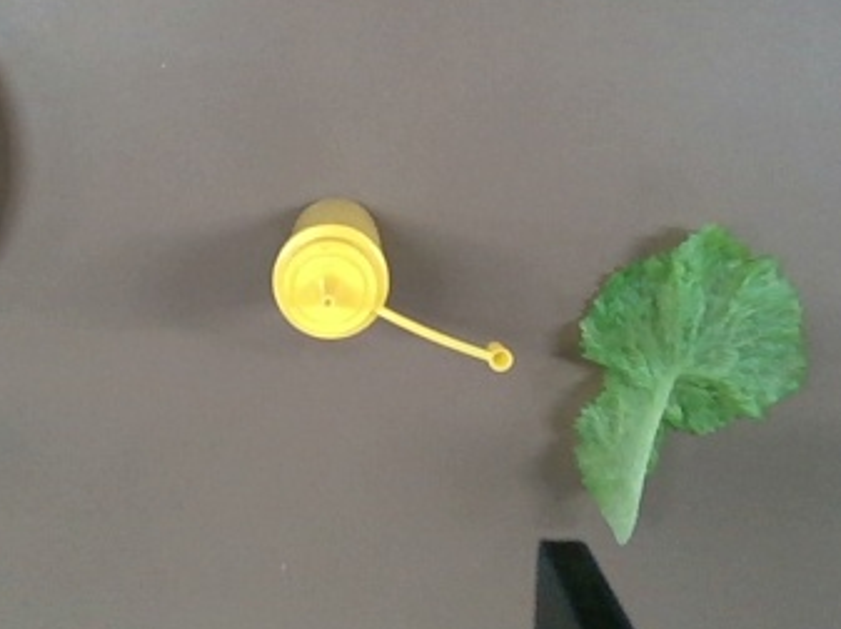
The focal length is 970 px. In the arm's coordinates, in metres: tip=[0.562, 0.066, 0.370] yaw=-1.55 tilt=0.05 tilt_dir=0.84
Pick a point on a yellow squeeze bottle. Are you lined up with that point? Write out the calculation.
Yellow squeeze bottle: at (330, 270)
Spot straight below the gripper: (313, 315)
Offset right in the image ~ 0.007 m
Offset up in the image ~ 0.019 m
Image right, in the arm's axes = (cos(yaw), sin(yaw)) = (cos(-1.55), sin(-1.55)) = (0.021, -1.000)
Image up, in the arm's axes = (-sin(yaw), cos(yaw)) = (1.000, 0.021)
Move = offset right * image right + offset up * image up = 0.007 * (0.021, -1.000) + 0.019 * (1.000, 0.021) = (0.019, -0.007) m
Goal = tip + move = (0.562, 0.066) + (0.019, -0.007) = (0.581, 0.059) m
Distance to move = sqrt(0.019**2 + (-0.007)**2) = 0.02025 m
Lined up (within 0.02 m)? 0.02025 >= 0.02, so no
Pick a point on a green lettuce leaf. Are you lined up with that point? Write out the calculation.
Green lettuce leaf: at (687, 348)
Spot straight below the gripper: (313, 315)
Offset right in the image ~ 0.193 m
Offset up in the image ~ -0.043 m
Image right, in the arm's axes = (cos(yaw), sin(yaw)) = (cos(-1.55), sin(-1.55)) = (0.021, -1.000)
Image up, in the arm's axes = (-sin(yaw), cos(yaw)) = (1.000, 0.021)
Move = offset right * image right + offset up * image up = 0.193 * (0.021, -1.000) + (-0.043) * (1.000, 0.021) = (-0.039, -0.194) m
Goal = tip + move = (0.562, 0.066) + (-0.039, -0.194) = (0.523, -0.128) m
Distance to move = sqrt((-0.039)**2 + (-0.194)**2) = 0.198 m
Lined up (within 0.02 m)? 0.198 >= 0.02, so no
